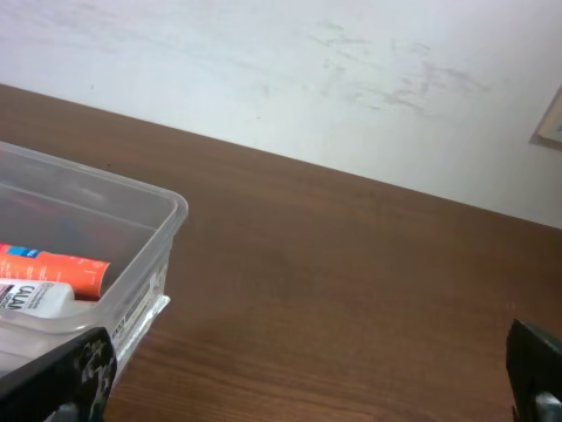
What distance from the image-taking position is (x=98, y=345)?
0.084 meters

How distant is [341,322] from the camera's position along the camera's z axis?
0.338 m

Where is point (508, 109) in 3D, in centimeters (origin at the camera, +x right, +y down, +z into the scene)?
(34.2, -15.2, 55.3)

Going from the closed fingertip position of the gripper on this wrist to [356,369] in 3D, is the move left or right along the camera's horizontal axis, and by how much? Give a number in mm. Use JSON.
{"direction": "right", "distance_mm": 57}

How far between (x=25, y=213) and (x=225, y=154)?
32.0 centimetres

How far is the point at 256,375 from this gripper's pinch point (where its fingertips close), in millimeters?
201

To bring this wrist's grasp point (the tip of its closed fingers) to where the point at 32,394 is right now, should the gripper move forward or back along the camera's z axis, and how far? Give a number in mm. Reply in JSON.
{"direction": "back", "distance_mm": 29}

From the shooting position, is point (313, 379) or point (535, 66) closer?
point (313, 379)

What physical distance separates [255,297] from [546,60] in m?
0.521

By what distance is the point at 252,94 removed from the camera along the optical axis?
58.7 cm

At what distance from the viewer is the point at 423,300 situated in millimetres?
392

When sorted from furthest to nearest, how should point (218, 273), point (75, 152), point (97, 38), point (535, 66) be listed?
point (97, 38), point (535, 66), point (75, 152), point (218, 273)

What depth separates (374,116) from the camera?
0.582 meters

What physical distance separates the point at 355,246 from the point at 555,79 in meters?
0.393

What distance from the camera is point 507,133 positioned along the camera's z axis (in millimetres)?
571

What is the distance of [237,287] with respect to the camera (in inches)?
13.69

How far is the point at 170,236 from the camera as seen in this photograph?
0.248 m

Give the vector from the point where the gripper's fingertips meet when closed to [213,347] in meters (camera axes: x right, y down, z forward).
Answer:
(-0.054, 0.068, 0.194)

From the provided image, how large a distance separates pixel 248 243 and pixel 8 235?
209 mm

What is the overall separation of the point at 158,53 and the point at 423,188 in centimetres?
47.0

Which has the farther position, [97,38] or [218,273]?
[97,38]

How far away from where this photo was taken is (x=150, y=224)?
283 millimetres

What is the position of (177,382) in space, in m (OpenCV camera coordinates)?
(-0.070, 0.116, 0.259)

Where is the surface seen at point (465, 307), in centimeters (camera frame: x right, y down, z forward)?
(19.7, 10.3, 39.6)

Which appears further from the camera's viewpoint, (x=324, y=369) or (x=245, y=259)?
(x=245, y=259)

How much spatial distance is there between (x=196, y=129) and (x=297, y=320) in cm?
40.3

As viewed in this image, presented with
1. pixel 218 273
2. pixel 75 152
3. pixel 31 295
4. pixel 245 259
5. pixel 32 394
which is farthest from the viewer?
pixel 75 152
